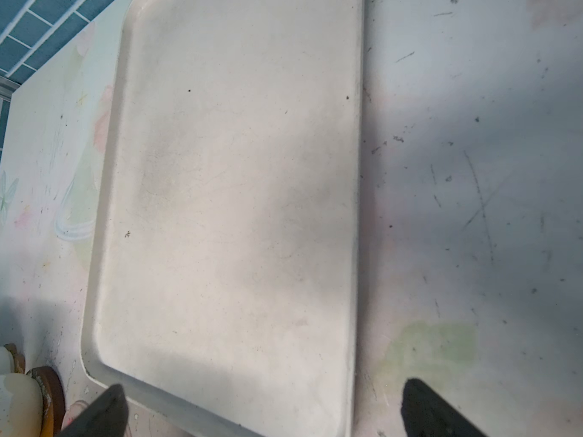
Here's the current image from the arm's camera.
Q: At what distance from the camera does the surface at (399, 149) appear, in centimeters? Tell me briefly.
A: The surface at (399, 149) sits 16.6 cm from the camera.
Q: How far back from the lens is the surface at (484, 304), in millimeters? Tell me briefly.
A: From the lens, the surface at (484, 304) is about 137 mm away.
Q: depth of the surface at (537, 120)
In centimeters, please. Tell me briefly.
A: Seen from the camera, the surface at (537, 120) lies at a depth of 14.2 cm.
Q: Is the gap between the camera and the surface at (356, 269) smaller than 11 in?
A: yes
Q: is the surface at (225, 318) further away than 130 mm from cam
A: yes
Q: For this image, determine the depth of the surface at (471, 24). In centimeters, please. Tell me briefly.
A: The distance between the lens and the surface at (471, 24) is 16.2 cm.
